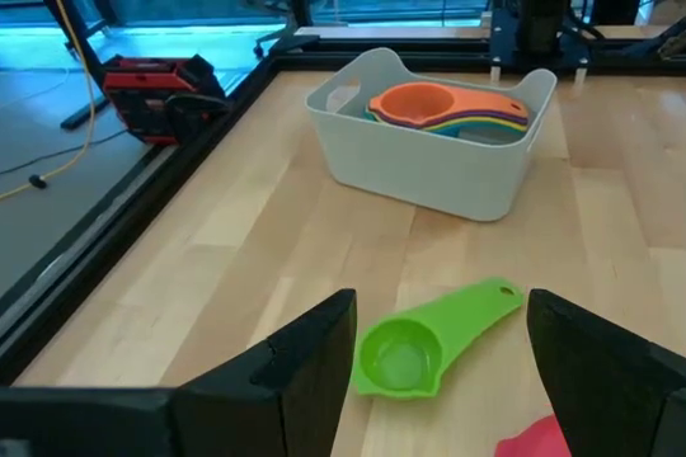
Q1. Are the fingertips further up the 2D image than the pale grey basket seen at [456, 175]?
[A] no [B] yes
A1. A

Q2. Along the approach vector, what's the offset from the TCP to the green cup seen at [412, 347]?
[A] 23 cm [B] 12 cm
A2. B

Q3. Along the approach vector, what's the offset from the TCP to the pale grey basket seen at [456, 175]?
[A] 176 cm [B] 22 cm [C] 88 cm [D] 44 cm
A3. B

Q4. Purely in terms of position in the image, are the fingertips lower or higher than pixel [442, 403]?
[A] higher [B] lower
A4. A

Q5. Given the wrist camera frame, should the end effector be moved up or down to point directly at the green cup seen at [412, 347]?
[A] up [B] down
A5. B

